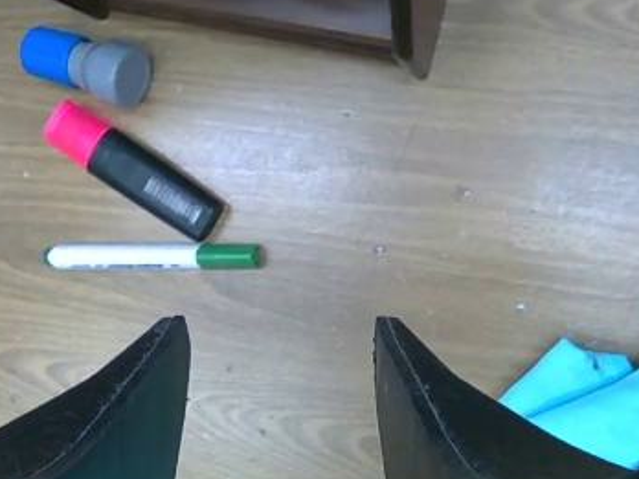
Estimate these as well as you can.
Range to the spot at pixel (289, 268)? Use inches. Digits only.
14.2
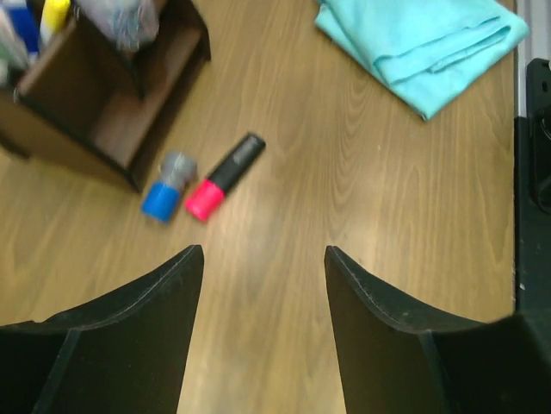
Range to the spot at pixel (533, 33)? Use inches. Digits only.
17.5
